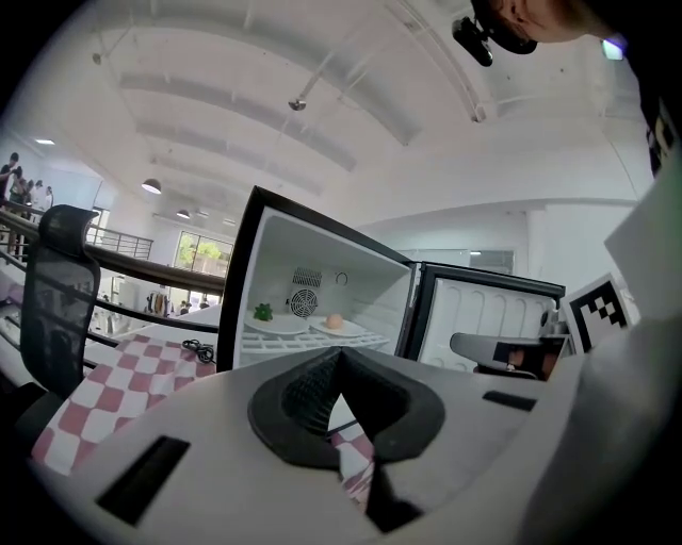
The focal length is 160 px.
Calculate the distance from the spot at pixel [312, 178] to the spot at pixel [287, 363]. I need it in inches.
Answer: Roughly 150.1in in a straight line.
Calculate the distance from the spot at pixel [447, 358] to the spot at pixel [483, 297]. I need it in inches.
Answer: Roughly 6.7in in a straight line.
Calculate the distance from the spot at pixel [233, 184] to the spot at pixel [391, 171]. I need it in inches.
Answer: Roughly 126.0in in a straight line.
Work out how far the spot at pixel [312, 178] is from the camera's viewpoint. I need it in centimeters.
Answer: I'd estimate 322.2cm.
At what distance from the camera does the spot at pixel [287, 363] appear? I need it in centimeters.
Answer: I'd say 8.0cm.
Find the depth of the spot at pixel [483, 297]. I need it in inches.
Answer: I'd say 12.0in.
